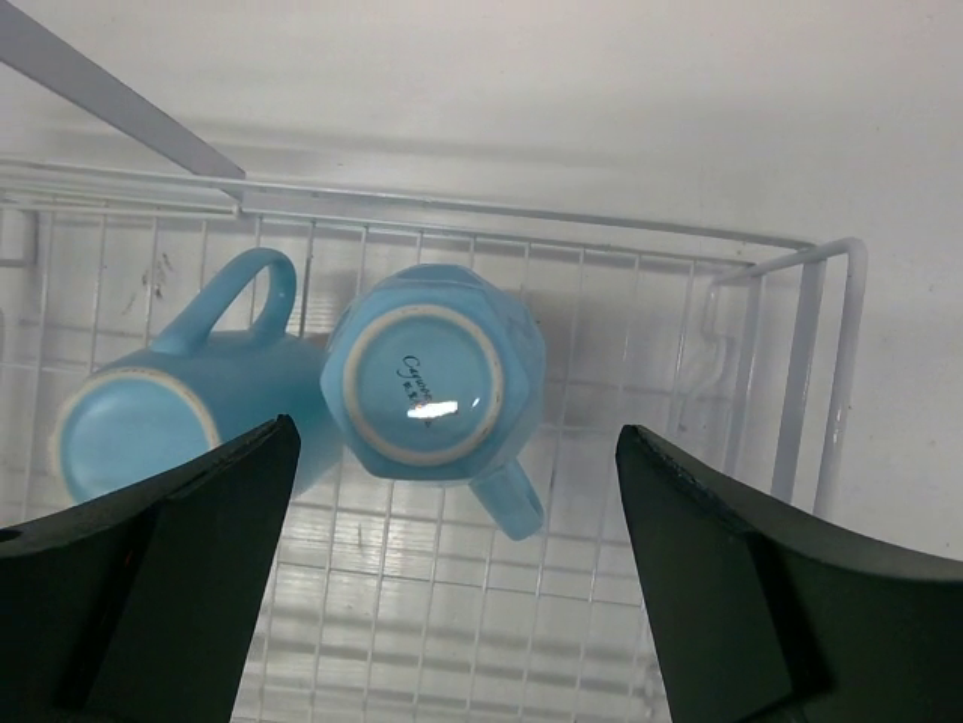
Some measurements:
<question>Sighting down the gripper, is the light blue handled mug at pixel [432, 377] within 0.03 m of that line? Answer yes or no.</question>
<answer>Yes</answer>
